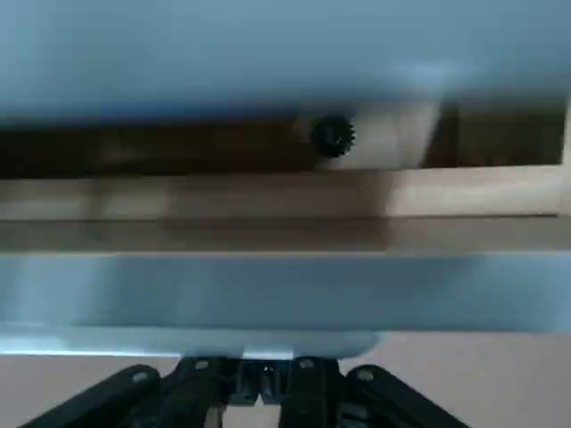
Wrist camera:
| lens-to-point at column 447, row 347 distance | 38.2 centimeters |
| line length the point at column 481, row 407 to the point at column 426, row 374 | 7.3 centimeters |
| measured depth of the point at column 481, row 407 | 38.8 centimeters |
